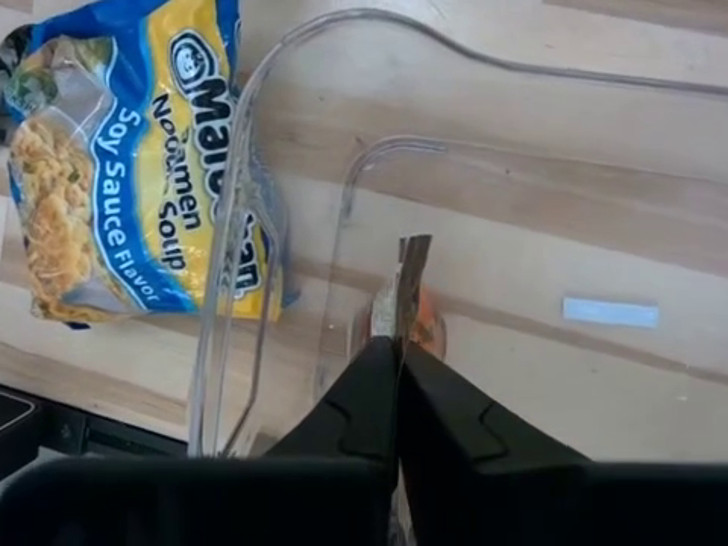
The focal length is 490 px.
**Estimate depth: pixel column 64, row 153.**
18.7 cm

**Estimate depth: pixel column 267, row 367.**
23.6 cm

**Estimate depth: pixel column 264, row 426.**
24.0 cm

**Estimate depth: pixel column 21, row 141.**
18.7 cm

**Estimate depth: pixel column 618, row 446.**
22.2 cm

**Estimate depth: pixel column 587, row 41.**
20.3 cm

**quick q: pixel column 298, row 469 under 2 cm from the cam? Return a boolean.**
false

